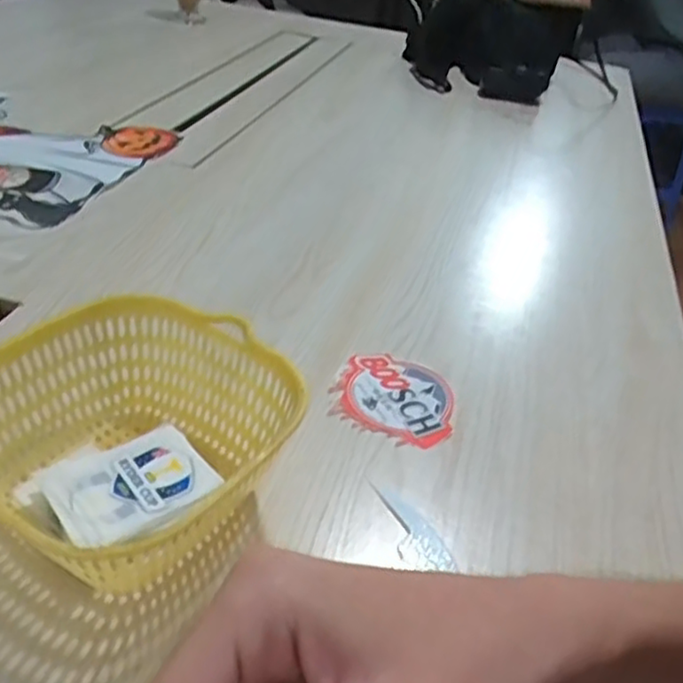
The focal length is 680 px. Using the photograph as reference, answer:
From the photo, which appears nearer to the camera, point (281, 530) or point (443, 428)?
point (281, 530)

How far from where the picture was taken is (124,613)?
0.338 metres

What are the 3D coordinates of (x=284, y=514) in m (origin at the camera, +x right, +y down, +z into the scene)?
(-0.033, 0.101, 0.398)

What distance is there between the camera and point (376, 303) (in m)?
0.590

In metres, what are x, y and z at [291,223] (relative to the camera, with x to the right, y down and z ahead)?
(-0.051, -0.120, 0.691)

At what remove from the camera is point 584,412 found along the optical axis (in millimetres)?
507

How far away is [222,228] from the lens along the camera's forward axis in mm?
669

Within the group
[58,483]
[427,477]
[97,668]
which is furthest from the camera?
[427,477]

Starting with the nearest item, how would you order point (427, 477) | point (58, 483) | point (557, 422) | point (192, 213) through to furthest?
point (58, 483) → point (427, 477) → point (557, 422) → point (192, 213)

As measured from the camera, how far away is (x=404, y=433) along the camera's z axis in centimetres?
46.2

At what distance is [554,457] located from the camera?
470 mm

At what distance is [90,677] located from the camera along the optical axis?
310 millimetres

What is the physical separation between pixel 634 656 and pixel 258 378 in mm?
249

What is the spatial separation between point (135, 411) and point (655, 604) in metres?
0.328

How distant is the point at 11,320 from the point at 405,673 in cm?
46.7

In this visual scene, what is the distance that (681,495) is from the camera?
0.449 meters

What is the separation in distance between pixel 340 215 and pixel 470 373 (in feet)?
0.864

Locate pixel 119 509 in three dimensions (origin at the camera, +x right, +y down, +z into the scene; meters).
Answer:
(-0.118, 0.089, 0.363)

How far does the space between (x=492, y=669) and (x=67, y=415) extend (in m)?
0.319

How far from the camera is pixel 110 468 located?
1.267 ft

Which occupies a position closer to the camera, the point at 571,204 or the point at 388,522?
the point at 388,522

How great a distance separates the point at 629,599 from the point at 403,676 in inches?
4.14

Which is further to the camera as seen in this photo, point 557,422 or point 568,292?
point 568,292
